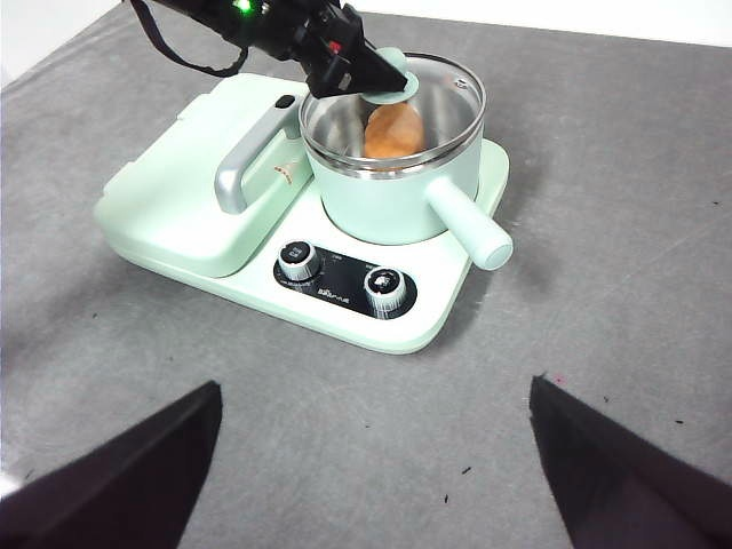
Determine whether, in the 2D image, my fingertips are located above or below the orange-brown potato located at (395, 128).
below
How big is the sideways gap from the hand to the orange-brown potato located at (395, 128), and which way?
right 1.6 centimeters
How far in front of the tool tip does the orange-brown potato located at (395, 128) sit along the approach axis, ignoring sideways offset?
33.9 centimeters
